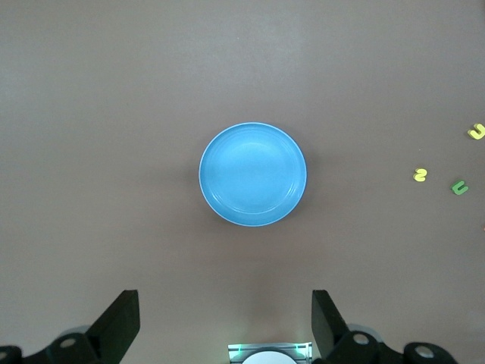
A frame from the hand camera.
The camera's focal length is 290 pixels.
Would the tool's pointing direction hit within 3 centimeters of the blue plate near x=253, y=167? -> No.
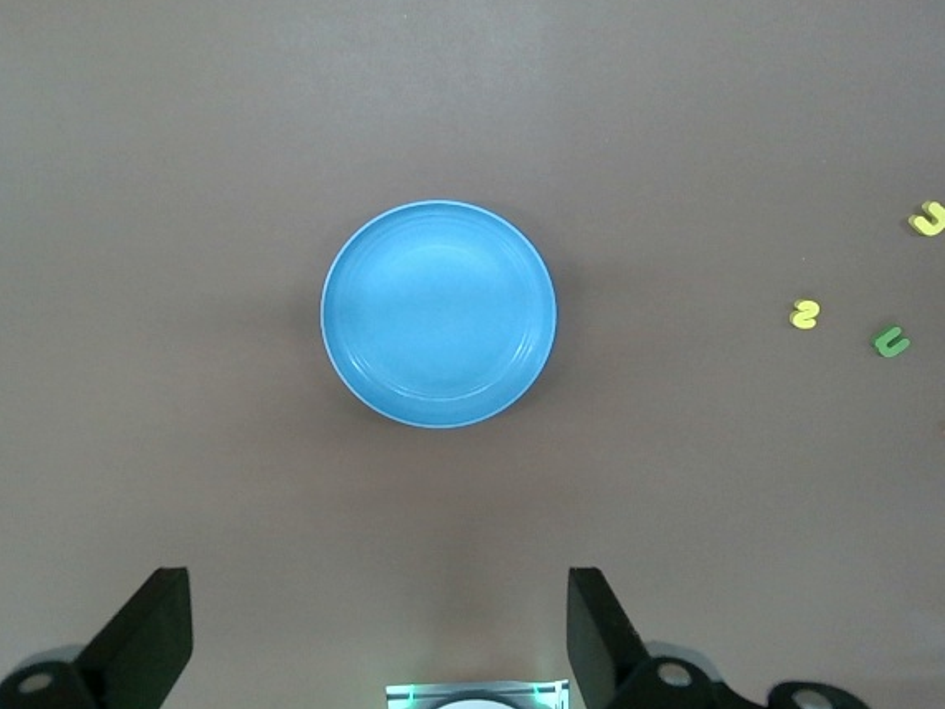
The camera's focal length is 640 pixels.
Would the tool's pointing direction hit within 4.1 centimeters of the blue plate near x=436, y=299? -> No.
